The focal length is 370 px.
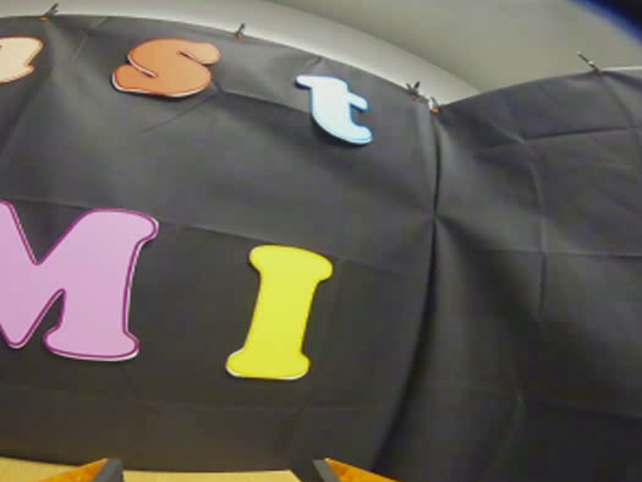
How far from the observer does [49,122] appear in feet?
1.575

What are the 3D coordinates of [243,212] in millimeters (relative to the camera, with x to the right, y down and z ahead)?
(-130, -58, 638)

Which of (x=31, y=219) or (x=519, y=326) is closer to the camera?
(x=31, y=219)

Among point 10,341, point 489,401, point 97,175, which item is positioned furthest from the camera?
point 489,401

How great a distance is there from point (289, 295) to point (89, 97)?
1.861 feet

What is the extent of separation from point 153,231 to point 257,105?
371 mm

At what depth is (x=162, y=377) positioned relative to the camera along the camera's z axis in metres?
0.522

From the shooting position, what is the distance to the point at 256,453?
1.978 feet

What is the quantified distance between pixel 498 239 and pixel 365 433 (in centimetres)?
62.0

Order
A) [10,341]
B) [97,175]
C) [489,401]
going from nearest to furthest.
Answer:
1. [10,341]
2. [97,175]
3. [489,401]

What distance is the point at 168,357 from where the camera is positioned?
531 mm

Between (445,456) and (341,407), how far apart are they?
303 millimetres

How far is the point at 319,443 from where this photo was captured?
2.237ft

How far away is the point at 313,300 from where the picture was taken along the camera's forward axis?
692 mm

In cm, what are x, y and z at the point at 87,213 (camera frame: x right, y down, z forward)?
(-34.9, -7.0, 49.3)

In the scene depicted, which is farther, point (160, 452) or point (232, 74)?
point (232, 74)

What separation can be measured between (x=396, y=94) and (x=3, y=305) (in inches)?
42.04

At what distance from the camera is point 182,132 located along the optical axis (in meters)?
0.607

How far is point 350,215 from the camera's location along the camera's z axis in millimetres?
765

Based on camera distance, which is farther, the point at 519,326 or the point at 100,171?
the point at 519,326

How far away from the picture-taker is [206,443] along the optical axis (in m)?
0.551

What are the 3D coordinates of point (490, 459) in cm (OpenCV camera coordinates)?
(43.5, 48.6, 62.1)
